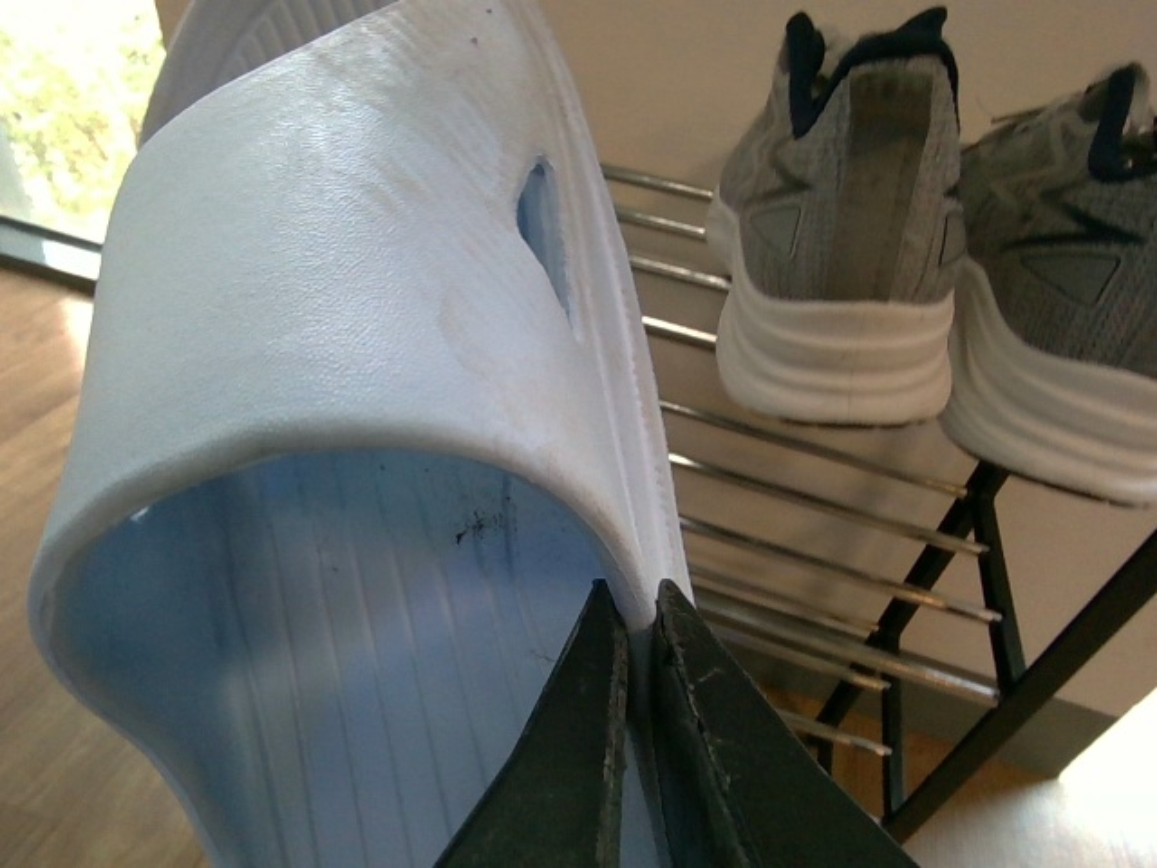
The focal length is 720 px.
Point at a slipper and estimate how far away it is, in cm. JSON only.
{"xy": [322, 641], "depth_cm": 14.8}
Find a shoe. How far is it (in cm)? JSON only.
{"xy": [834, 217], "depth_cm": 22.5}
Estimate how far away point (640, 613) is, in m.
0.09
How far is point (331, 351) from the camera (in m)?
0.07
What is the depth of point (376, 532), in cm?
15.8
